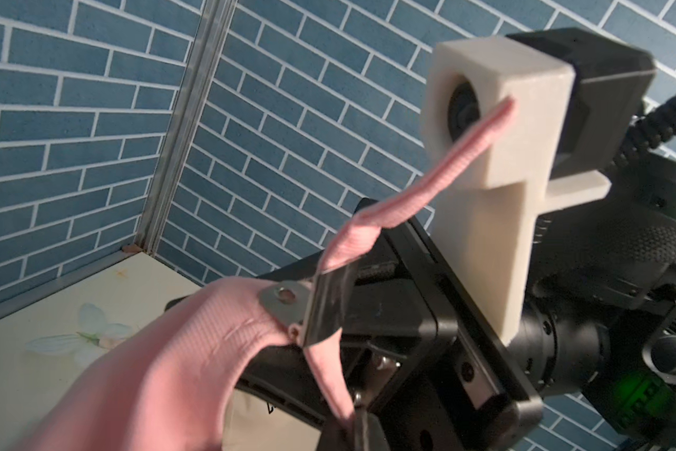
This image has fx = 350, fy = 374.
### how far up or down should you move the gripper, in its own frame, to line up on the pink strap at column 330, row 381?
14 mm up

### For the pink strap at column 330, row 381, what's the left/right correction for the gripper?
5 mm left

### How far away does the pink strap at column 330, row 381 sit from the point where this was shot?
89 mm

